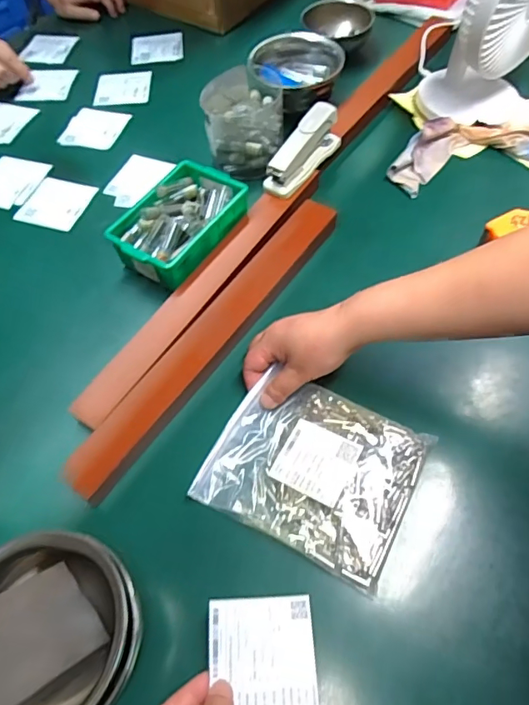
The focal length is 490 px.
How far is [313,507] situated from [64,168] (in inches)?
22.82

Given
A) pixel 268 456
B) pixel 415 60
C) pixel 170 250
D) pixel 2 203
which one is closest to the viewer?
pixel 268 456

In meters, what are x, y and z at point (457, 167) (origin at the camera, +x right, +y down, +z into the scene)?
(0.247, -0.235, 0.619)

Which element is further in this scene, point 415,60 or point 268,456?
point 415,60

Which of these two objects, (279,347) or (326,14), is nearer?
(279,347)

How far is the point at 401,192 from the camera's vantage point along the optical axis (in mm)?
605

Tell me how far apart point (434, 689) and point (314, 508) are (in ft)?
0.50

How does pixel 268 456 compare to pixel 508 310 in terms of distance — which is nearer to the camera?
pixel 508 310

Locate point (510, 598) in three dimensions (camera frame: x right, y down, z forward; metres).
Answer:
(0.195, 0.196, 0.377)

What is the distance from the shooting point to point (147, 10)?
88.3 cm

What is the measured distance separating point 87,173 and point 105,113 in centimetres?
11.4

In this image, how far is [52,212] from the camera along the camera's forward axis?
628 millimetres

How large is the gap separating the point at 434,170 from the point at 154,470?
0.49 m

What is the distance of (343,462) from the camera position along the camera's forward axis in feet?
1.37

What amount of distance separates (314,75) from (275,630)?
0.69 m

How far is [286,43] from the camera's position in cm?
69.5

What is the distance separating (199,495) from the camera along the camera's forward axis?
0.42 metres

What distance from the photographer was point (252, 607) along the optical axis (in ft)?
1.22

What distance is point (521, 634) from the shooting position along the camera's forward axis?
0.36 meters

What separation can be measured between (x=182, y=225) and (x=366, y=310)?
25.3 cm

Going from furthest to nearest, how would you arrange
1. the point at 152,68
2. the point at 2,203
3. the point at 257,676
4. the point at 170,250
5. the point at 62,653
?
1. the point at 152,68
2. the point at 2,203
3. the point at 170,250
4. the point at 257,676
5. the point at 62,653

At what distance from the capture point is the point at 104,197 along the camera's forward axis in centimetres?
63.7

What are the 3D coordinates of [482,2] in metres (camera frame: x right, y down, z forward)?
(0.228, -0.364, 0.509)
